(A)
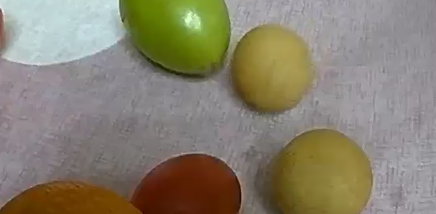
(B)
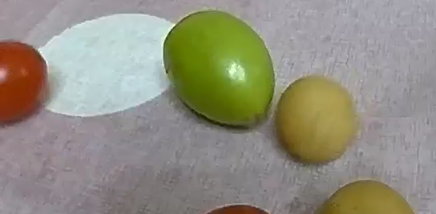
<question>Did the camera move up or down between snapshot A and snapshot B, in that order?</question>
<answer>up</answer>
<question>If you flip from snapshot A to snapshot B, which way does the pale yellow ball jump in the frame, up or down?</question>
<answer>down</answer>
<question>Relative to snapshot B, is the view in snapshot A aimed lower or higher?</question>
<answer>lower</answer>
